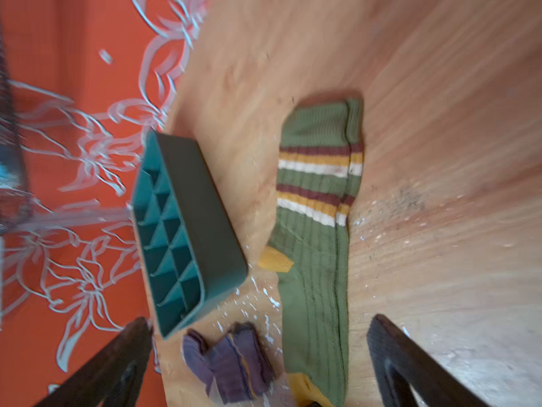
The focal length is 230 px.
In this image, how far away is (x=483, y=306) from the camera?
0.165 meters

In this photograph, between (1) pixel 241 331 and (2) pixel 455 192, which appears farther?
(1) pixel 241 331

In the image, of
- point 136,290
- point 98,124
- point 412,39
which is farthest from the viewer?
point 136,290

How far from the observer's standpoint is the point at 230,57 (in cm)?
34.7

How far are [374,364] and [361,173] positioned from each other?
0.157 m

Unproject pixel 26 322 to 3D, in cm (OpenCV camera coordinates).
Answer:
(-70.7, 32.0, 63.2)

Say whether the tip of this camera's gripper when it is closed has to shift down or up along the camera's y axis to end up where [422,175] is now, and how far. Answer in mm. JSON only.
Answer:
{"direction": "up", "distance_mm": 68}

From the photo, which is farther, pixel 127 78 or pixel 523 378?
pixel 127 78

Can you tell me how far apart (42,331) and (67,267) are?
17.9 centimetres

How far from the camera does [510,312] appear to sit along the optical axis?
156mm

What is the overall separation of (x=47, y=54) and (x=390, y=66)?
1.828 feet

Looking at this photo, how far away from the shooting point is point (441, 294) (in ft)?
0.594

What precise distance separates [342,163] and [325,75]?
3.53 inches

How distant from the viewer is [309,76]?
250mm

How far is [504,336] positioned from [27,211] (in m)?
1.067

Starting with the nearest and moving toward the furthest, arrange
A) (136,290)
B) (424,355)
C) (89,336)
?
(424,355) → (89,336) → (136,290)

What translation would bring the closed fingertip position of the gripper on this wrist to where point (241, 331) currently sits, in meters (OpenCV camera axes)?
(-0.041, 0.138, 0.263)

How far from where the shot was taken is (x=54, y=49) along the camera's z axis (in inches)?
15.11

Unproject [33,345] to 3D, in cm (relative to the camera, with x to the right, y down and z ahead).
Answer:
(-67.2, 37.5, 62.0)

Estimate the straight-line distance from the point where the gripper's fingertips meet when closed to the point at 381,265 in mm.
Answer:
156

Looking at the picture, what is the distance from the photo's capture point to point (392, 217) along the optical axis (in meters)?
0.201

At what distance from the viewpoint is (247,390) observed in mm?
358

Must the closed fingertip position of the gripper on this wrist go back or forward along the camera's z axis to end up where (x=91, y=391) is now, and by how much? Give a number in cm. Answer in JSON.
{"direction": "back", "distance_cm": 3.5}

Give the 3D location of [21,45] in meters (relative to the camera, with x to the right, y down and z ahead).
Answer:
(-0.426, -0.251, 0.360)

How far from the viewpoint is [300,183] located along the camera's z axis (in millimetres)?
261

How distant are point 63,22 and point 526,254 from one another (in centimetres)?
63.1

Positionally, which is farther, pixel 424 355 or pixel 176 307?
pixel 176 307
